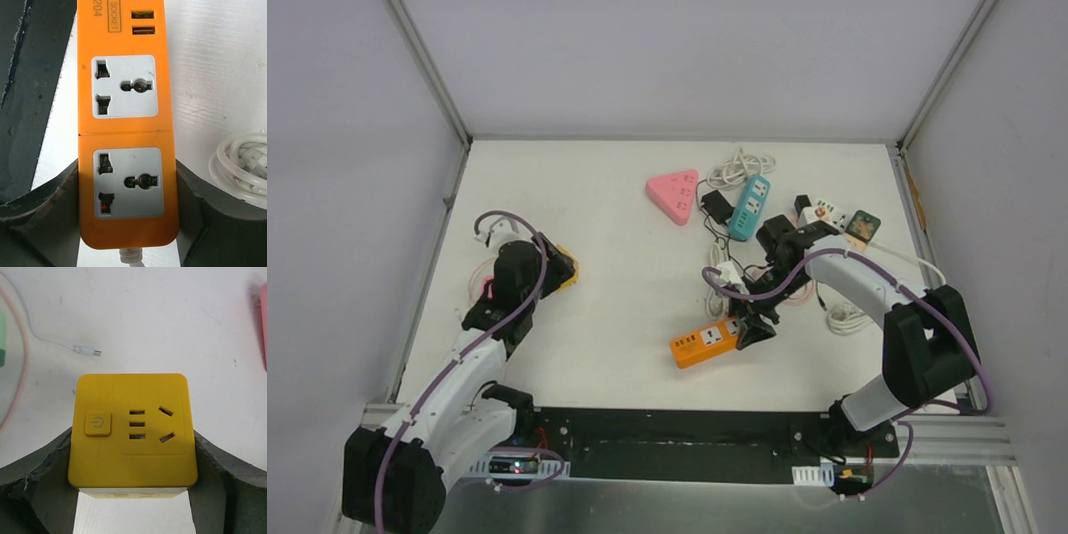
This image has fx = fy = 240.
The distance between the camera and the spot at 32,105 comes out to 266 mm.
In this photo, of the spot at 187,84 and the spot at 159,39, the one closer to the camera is the spot at 159,39.
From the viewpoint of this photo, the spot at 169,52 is 230 mm away.
